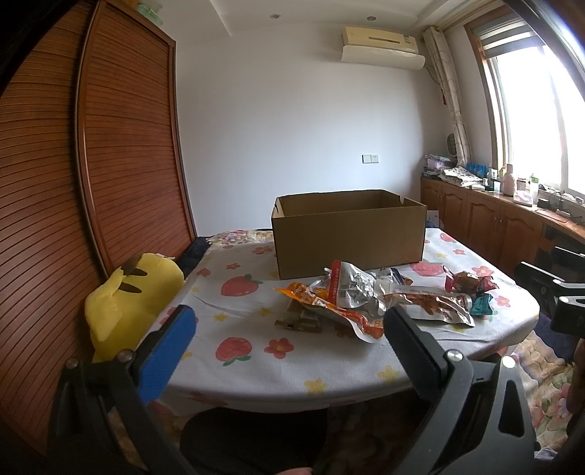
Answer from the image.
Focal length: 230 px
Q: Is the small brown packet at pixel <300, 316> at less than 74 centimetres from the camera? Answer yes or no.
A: Yes.
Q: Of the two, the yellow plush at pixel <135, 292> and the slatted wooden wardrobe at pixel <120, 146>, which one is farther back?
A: The slatted wooden wardrobe.
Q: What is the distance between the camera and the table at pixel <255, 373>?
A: 22.5 centimetres.
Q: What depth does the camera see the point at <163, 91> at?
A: 86.9 centimetres.
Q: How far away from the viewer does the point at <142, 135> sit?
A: 75.5 centimetres.
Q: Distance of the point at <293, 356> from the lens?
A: 24.7 centimetres.
